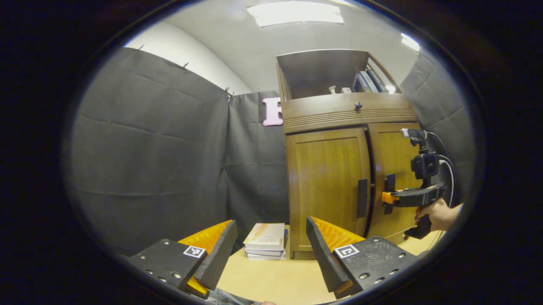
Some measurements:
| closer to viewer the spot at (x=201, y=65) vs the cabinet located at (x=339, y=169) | The cabinet located at (x=339, y=169) |
